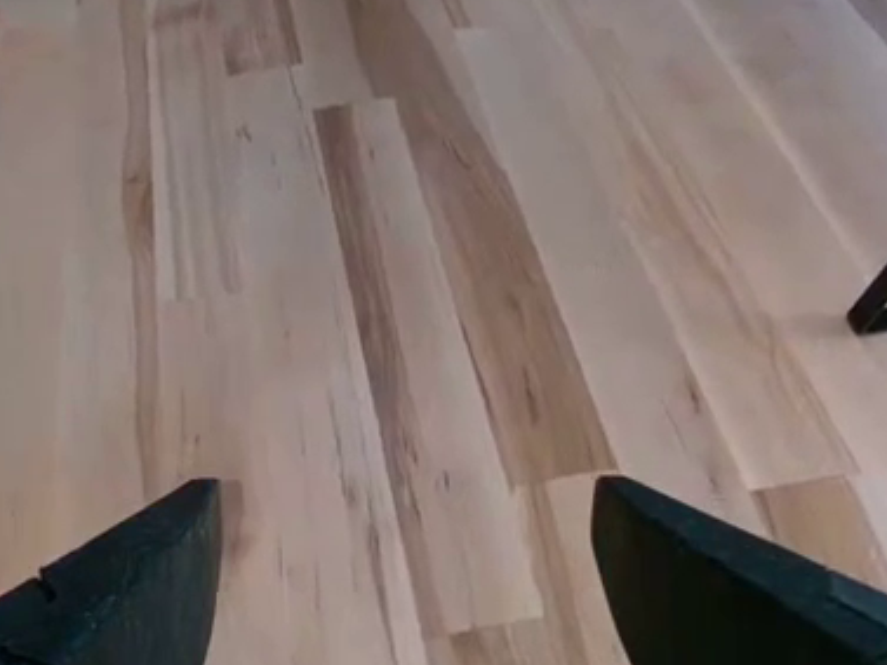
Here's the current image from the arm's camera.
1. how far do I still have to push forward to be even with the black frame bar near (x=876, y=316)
20.5 cm
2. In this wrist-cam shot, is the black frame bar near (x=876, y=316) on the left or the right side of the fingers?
right
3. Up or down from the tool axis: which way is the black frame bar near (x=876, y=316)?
down
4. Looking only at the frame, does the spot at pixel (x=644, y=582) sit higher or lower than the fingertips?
lower
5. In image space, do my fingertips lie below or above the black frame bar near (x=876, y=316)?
below
